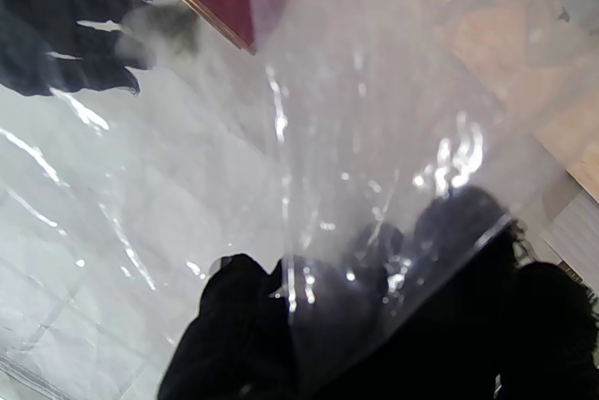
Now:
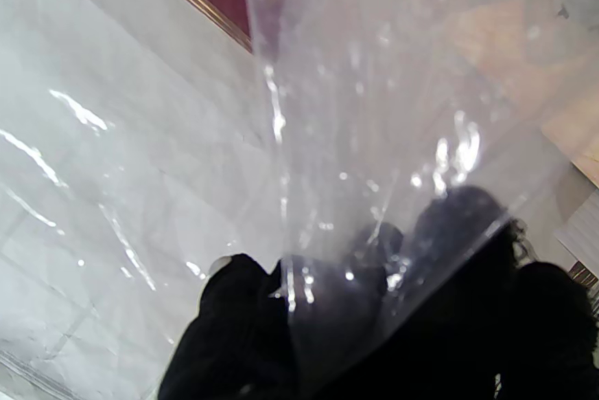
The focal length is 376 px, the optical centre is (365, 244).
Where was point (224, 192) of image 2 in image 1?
[208, 183]
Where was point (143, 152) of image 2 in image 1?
[124, 141]
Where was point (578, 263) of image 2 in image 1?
[562, 263]
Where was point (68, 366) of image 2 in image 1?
[45, 357]
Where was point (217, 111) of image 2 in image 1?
[201, 101]
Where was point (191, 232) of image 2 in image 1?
[173, 224]
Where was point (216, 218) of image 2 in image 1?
[199, 210]
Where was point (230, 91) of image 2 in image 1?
[215, 81]
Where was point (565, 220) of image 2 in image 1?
[550, 220]
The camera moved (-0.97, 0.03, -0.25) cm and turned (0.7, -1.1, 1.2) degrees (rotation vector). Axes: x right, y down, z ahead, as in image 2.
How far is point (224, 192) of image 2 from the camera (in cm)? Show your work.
In image 1: (208, 183)
Lens distortion: small
Without the rotation = (208, 183) rotated by (-0.7, 1.1, -1.2) degrees = (216, 191)
Shift in x = 216 - 224 = -8 px, too small to triangulate
Depth ≈ 44.6 cm
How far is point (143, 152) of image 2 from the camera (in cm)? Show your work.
In image 1: (124, 141)
Lens distortion: small
Without the rotation = (124, 141) rotated by (-0.7, 1.1, -1.2) degrees = (133, 152)
Shift in x = 133 - 143 = -10 px
Pixels from centre = 133 - 365 = -232 px
Depth = (focal length · move right - pixels from centre · move ahead) / shift = (376 · (-0.97) - (-232) · (-0.25)) / (-10) = (-364.72 - 58) / (-10) = -422.72 / (-10) = 42.3 cm
